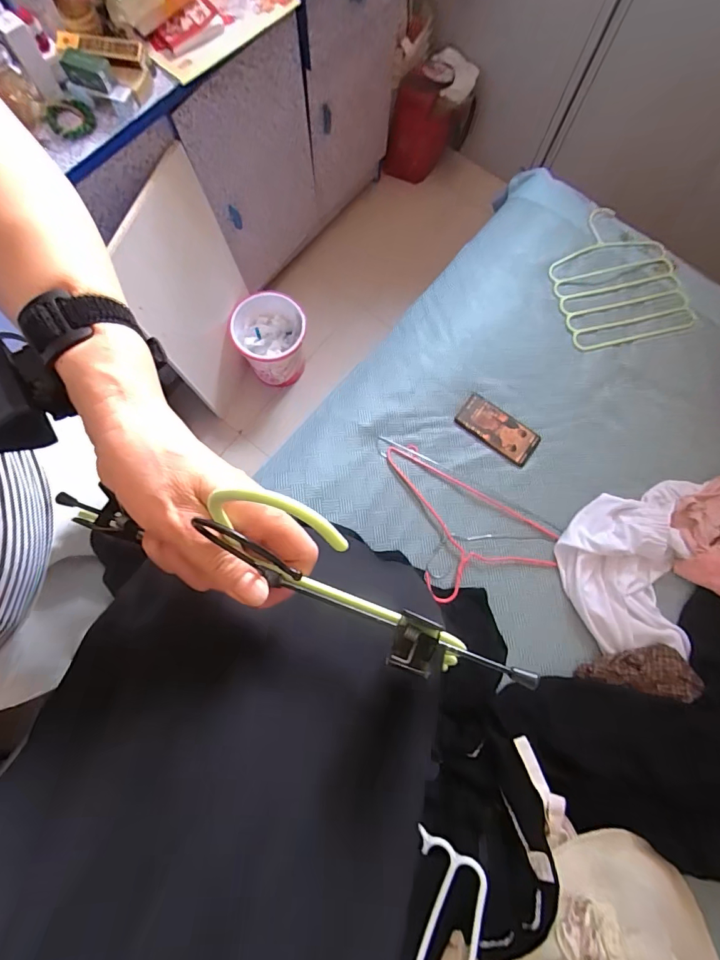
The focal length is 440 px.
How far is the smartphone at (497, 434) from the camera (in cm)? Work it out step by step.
Edge pixels: (462, 404), (533, 454)
Real size parallel to the image plane: about 17.3 cm
Size in pixels = sqrt((533 - 462)^2 + (454 - 404)^2) = 87 px
Distance = focal length * real size / size in pixels = 440 * 17.3 / 87 = 87.5 cm
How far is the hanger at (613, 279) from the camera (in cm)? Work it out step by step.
Edge pixels: (595, 207), (645, 340)
Real size parallel to the image plane: about 31.2 cm
Size in pixels = sqrt((645 - 595)^2 + (340 - 207)^2) = 142 px
Distance = focal length * real size / size in pixels = 440 * 31.2 / 142 = 96.7 cm
